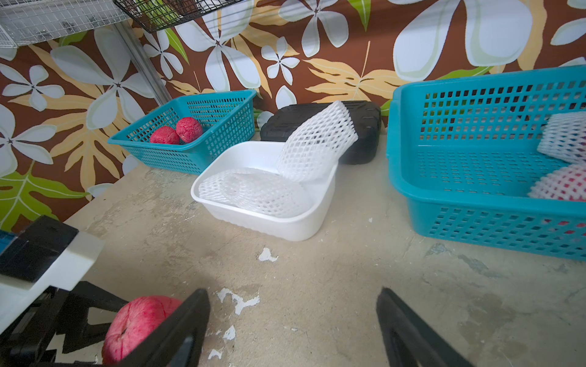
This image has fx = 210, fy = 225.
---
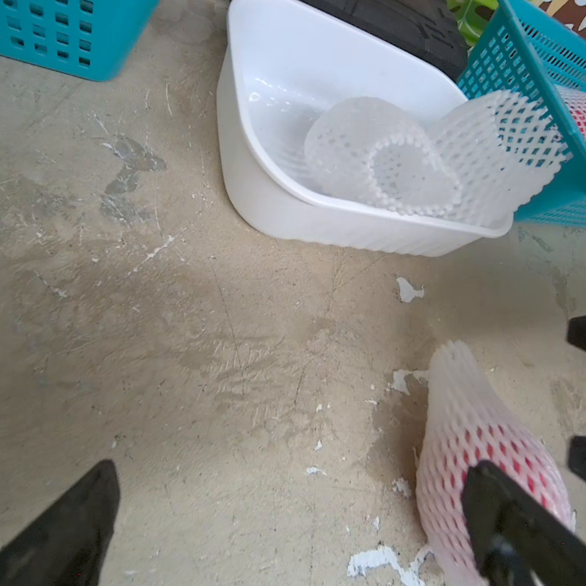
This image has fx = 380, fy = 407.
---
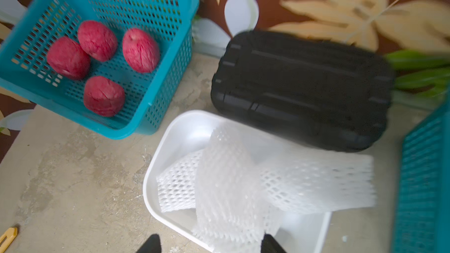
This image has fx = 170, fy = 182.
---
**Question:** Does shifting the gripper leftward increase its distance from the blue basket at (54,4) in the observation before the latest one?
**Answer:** no

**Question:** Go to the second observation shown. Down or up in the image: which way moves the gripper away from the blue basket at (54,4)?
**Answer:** down

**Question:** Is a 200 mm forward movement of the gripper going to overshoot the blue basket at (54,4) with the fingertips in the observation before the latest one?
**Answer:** yes

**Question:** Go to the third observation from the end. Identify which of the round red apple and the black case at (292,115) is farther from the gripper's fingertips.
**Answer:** the black case

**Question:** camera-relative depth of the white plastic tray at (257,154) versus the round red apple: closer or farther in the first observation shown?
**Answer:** farther

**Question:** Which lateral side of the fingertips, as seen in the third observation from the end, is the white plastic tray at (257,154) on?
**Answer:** left

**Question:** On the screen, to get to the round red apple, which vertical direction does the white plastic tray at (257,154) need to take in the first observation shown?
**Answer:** down

